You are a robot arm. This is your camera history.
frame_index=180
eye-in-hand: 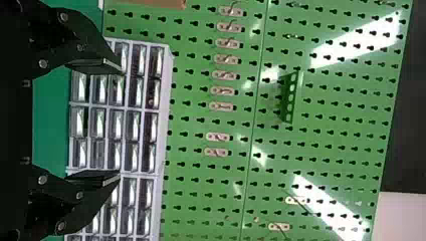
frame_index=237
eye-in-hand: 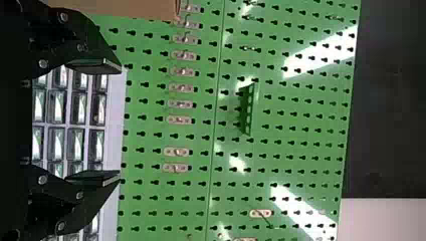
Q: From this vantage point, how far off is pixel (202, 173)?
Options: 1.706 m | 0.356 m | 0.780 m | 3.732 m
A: 0.780 m
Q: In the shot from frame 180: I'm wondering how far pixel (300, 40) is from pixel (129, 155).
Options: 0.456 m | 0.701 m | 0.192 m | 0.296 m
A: 0.701 m
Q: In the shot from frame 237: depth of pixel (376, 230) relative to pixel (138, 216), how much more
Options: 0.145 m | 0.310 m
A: 0.310 m
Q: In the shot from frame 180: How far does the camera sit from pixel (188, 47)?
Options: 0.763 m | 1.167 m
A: 0.763 m
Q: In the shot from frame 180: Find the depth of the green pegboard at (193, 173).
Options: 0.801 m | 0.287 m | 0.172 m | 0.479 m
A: 0.801 m
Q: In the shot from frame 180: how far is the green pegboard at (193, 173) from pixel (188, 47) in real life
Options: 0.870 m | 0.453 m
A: 0.453 m
